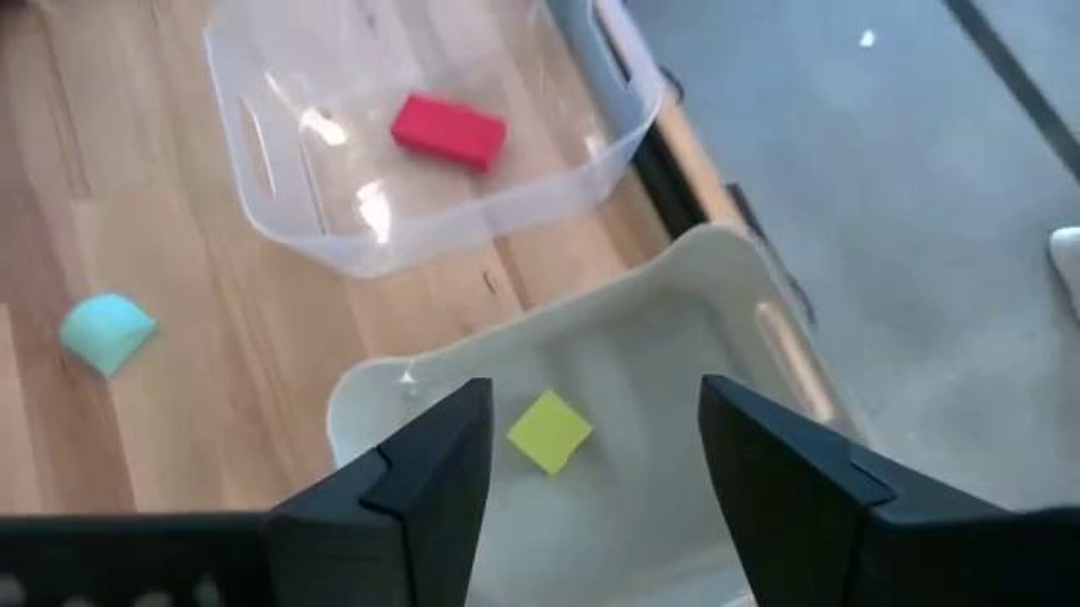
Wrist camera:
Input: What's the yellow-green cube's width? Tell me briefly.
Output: About 2.9 cm across.
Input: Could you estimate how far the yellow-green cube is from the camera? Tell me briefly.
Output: Maybe 26.6 cm.
